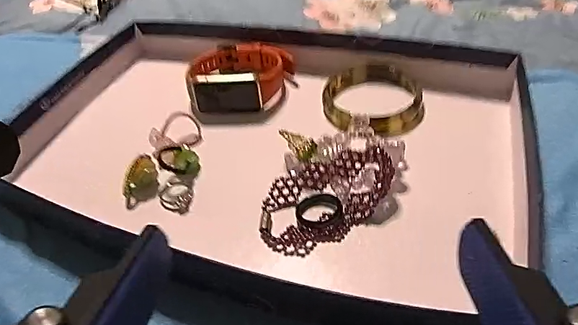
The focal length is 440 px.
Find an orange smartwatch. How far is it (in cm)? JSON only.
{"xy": [230, 80], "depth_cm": 26.4}
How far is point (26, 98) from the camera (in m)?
0.31
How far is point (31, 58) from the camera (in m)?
0.38
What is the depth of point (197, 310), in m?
0.17
